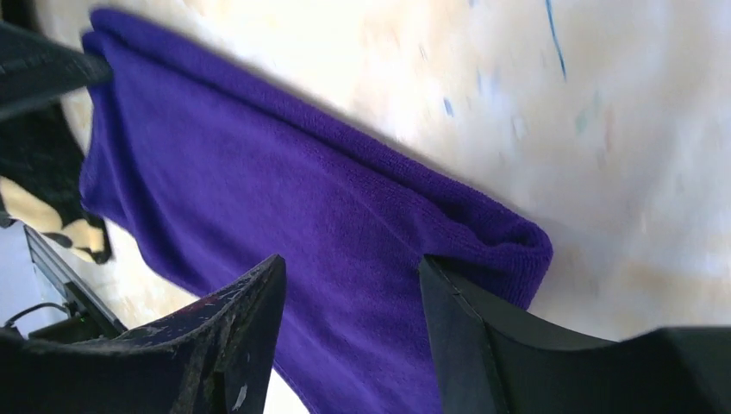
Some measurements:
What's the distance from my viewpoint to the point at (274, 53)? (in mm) The depth is 180 mm.
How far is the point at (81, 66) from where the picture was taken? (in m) Maybe 0.252 m.
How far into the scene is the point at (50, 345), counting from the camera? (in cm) 4.0 cm.
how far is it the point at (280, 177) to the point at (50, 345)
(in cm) approx 15.0 cm
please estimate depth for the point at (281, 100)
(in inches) Close to 7.0 in.
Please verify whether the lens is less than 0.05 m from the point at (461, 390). no
